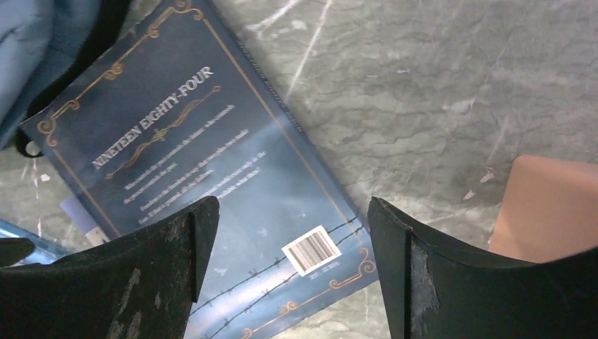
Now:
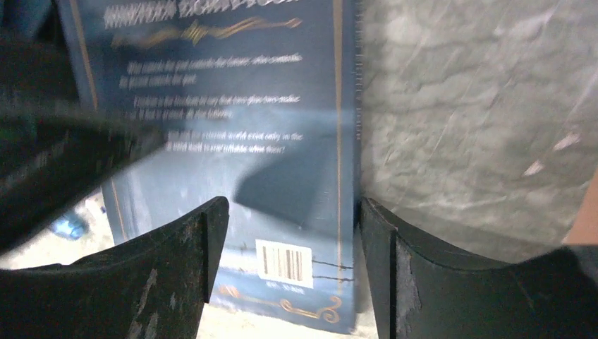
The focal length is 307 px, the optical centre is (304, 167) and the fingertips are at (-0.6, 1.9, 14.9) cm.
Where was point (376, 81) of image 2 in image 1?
[365, 135]
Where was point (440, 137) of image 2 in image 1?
[410, 174]
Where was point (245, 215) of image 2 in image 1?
[262, 233]
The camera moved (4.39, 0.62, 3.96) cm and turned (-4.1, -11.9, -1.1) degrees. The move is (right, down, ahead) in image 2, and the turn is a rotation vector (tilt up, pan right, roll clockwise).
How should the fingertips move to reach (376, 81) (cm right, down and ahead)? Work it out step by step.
Same point in image 1: (365, 135)
Lens distortion: small
With the camera's turn undone = (365, 135) rotated by (4.1, 11.9, 1.1) degrees = (437, 111)
Parallax in x = 437 − 376 = 61 px
Pixels from centre = 437 − 304 = 133 px
Depth = (focal length × move right − pixels from centre × move ahead) / parallax = (307 × 4.39 − 133 × 3.96) / 61 = (1347.73 − 526.68) / 61 = 821.05 / 61 = 13.5 cm
Right of the camera = (x − centre x) × depth / focal length = (376 − 304) × 13.5 / 307 = 3.2 cm
Down from the camera = (y − centre y) × depth / focal length = (81 − 167) × 13.5 / 307 = -3.8 cm
Offset = (right, down, depth) − fingertips = (3.2, -3.8, 13.5) − (-0.6, 1.9, 14.9) = (3.8, -5.7, -1.4) cm
If I closed now, would that point be between the fingertips? no
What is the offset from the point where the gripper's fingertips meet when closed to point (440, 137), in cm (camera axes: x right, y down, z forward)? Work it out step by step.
Same point in image 1: (410, 174)
Lens distortion: small
With the camera's turn undone = (410, 174) rotated by (4.1, 11.9, 1.1) degrees = (488, 154)
Parallax in x = 488 − 440 = 48 px
Pixels from centre = 488 − 304 = 184 px
Depth = (focal length × move right − pixels from centre × move ahead) / parallax = (307 × 4.39 − 184 × 3.96) / 48 = (1347.73 − 728.64) / 48 = 619.09 / 48 = 12.9 cm
Right of the camera = (x − centre x) × depth / focal length = (440 − 304) × 12.9 / 307 = 5.7 cm
Down from the camera = (y − centre y) × depth / focal length = (137 − 167) × 12.9 / 307 = -1.3 cm
Offset = (right, down, depth) − fingertips = (5.7, -1.3, 12.9) − (-0.6, 1.9, 14.9) = (6.3, -3.2, -2.0) cm
If I closed now, would that point be between the fingertips? no
